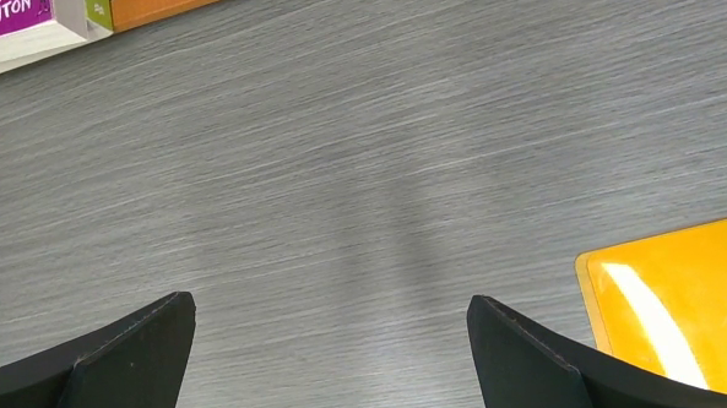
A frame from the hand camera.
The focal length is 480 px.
Starting from the middle of the photo, should the arm slide right or left to avoid the book at (x=17, y=9)?
[1] right [2] left

1

After mirroring the image left-to-right, on which side of the gripper, right or left, would the book at (x=17, y=9) sit?
[1] left [2] right

2

